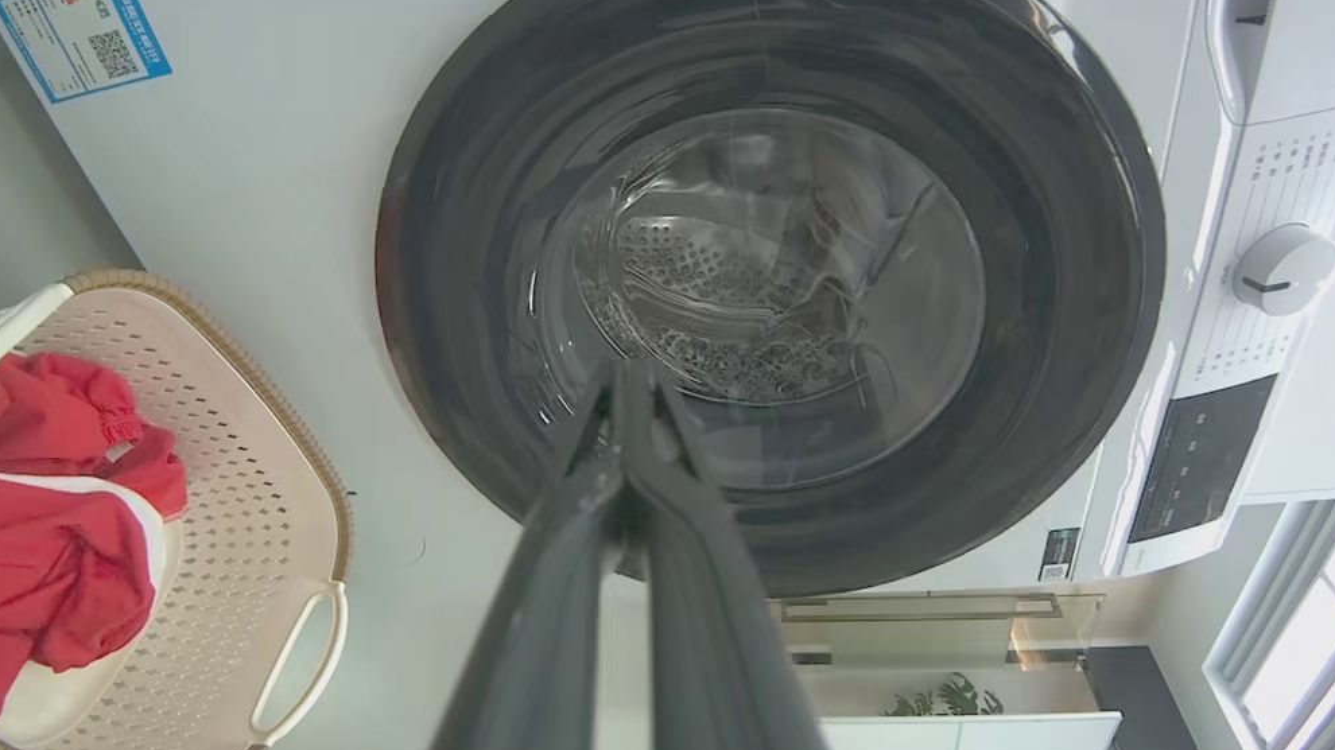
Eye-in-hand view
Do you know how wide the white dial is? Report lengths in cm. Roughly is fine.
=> The width across the white dial works out to 5 centimetres.
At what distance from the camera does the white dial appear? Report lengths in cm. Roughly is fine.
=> Judging by eye, the white dial is 39 centimetres from the camera.
